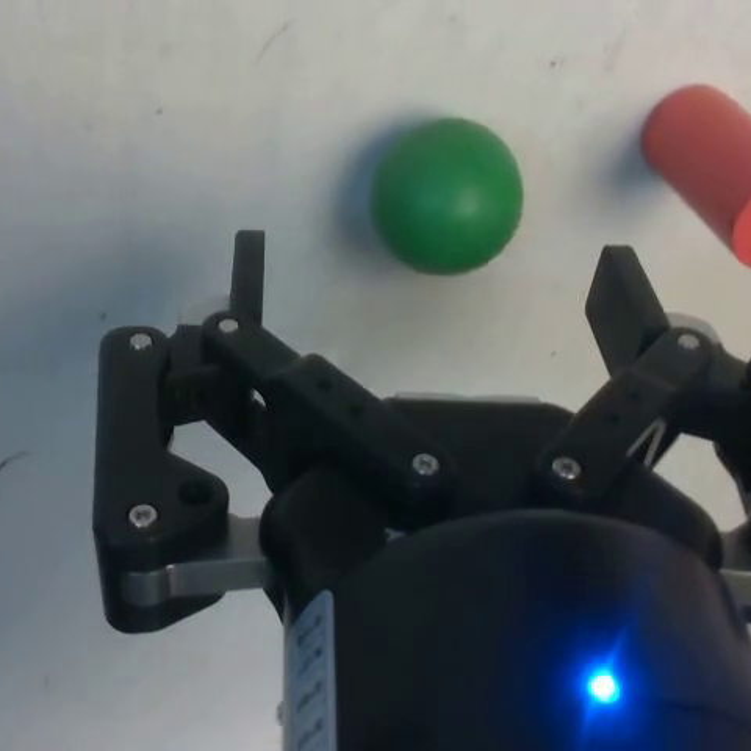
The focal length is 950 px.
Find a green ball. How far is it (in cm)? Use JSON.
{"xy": [446, 196], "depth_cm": 25.8}
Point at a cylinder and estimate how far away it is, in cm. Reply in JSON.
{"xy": [729, 172], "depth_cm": 25.5}
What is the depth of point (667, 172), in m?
0.283
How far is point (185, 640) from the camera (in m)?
0.416
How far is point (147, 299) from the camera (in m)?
0.308
